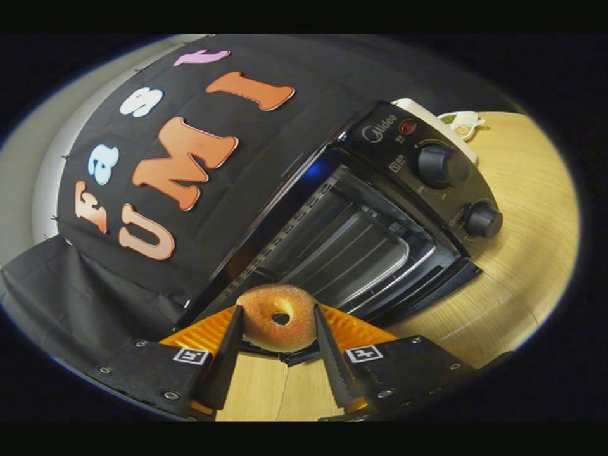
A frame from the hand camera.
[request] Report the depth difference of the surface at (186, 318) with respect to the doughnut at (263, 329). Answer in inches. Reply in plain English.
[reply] Estimated 3.1 in.
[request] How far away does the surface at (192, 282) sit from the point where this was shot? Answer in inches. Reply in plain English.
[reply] Maybe 35.7 in.
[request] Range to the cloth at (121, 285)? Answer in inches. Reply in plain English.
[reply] 32.3 in.
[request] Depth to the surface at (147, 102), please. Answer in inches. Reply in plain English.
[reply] That's 19.5 in.
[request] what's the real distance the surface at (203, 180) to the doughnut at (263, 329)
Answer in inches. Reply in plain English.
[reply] Estimated: 28.5 in.
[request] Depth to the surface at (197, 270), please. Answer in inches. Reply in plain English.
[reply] About 34.4 in.
